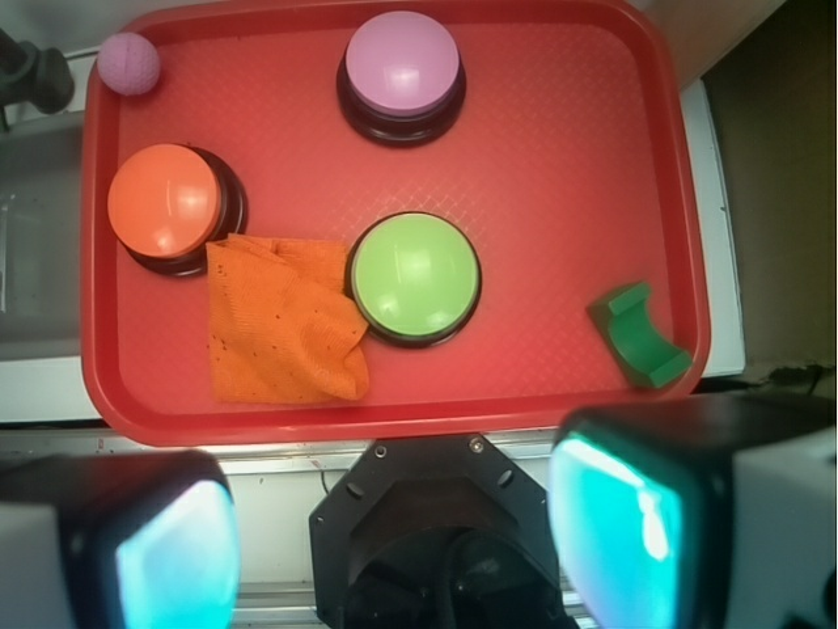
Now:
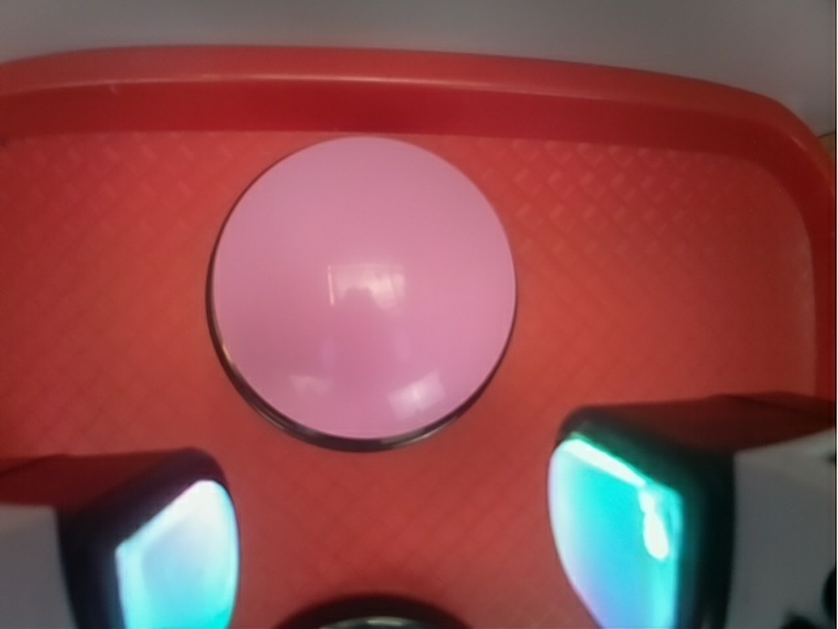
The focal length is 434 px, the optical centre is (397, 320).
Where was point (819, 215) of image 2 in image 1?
[649, 54]
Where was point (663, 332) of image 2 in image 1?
[559, 107]
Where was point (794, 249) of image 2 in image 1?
[637, 73]
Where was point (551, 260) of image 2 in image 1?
[500, 73]
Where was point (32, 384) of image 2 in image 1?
[270, 121]
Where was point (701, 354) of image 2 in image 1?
[580, 119]
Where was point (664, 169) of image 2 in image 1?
[558, 35]
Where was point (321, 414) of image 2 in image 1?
[400, 97]
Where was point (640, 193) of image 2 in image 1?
[545, 46]
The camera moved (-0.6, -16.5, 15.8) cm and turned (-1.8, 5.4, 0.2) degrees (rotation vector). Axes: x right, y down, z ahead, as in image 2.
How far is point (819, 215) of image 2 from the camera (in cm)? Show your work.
In image 1: (649, 54)
Lens distortion: too large to triangulate
Estimated depth ~ 14.8 cm
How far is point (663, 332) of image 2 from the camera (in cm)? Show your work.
In image 1: (559, 107)
Lens distortion: small
Corrected for the turn = (559, 107) rotated by (1.8, -5.4, -0.2) degrees = (515, 96)
Disparity in y = 96 - 332 = -236 px
Pixels from centre = 96 - 320 = -224 px
Depth = (focal length * move down - pixels from centre * move ahead) / disparity = (434 * (-16.5) - (-224) * 15.8) / (-236) = (-7161 - (-3539.2)) / (-236) = -3621.8 / (-236) = 15.3 cm
